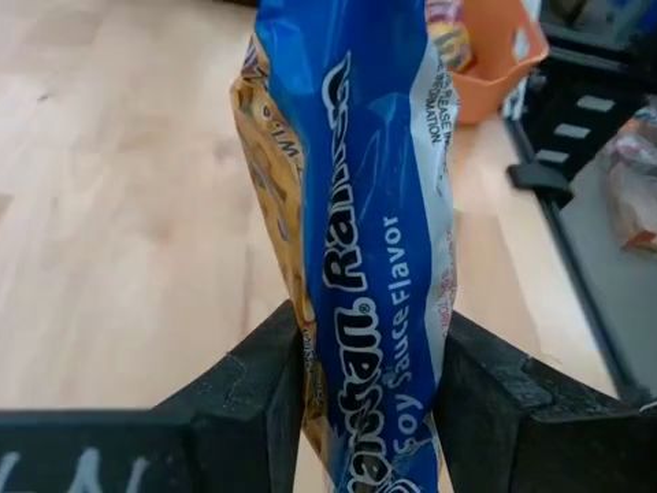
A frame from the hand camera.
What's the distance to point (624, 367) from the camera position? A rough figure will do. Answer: 28 cm
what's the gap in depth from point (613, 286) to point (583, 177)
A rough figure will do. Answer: 35 cm
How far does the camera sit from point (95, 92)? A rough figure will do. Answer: 33 cm
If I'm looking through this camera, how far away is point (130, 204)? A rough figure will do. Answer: 27 cm
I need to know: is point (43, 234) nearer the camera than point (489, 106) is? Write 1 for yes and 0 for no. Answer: 1
